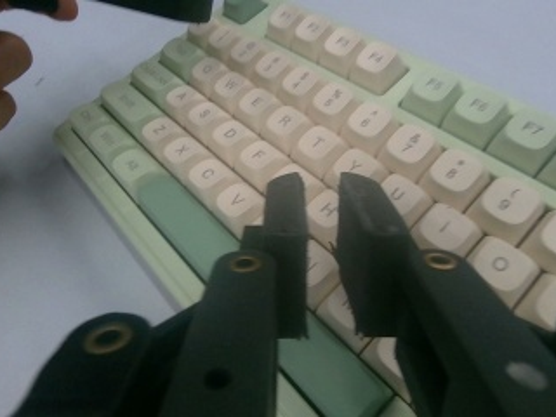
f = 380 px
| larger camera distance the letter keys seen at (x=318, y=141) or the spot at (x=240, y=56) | the spot at (x=240, y=56) |
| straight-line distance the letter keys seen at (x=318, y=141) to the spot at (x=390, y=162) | 2.8 cm |
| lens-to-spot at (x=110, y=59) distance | 25.6 cm |
